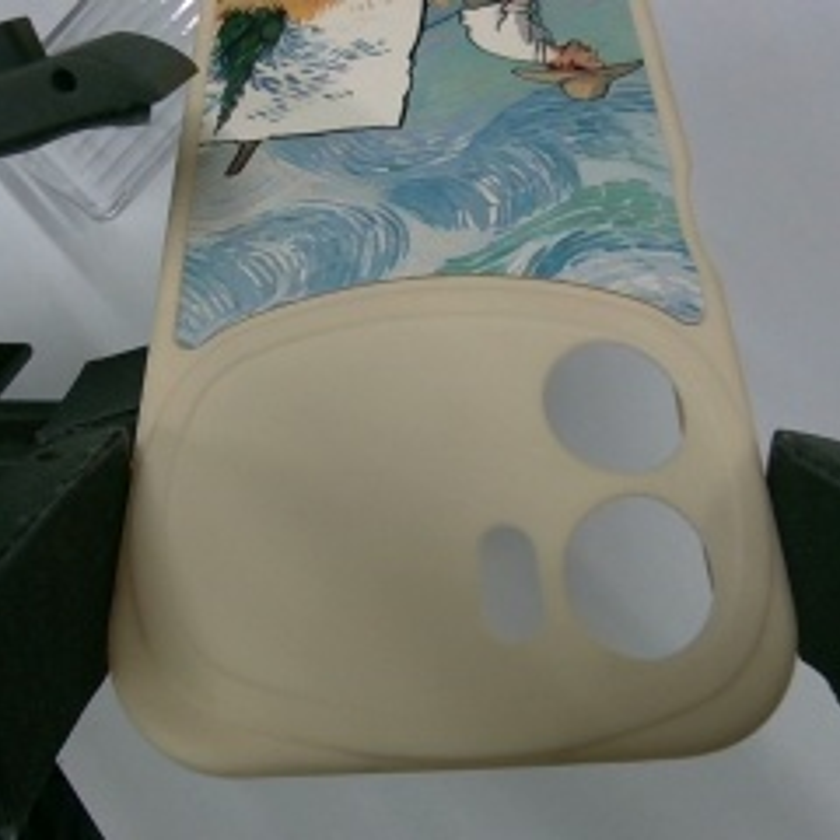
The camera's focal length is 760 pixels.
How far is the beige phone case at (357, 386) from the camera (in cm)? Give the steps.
Physical size ≈ 6.8 cm
Edge pixels: (148, 386), (740, 386)
Apparent size = 740 − 148 = 592 px
Depth = focal length × physical size / apparent size = 760 × 6.8 / 592 = 8.7 cm
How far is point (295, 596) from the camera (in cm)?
8.0
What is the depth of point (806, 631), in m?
0.085
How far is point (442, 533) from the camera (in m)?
0.079
